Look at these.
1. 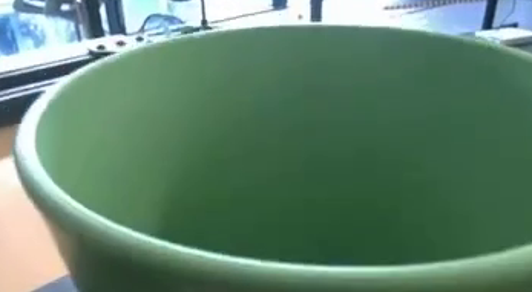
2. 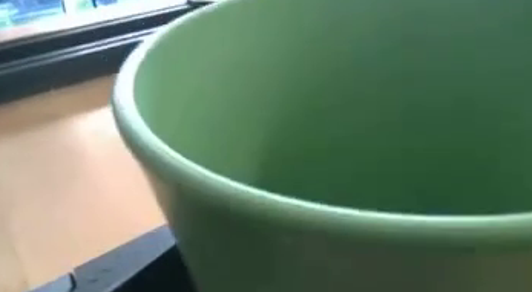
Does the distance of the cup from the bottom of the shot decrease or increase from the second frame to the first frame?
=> decrease
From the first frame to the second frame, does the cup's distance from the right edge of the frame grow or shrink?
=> shrink
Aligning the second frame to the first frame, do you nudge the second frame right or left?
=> left
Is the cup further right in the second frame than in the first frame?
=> yes
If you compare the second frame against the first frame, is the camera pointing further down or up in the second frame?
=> down
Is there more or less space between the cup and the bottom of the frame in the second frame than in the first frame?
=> more
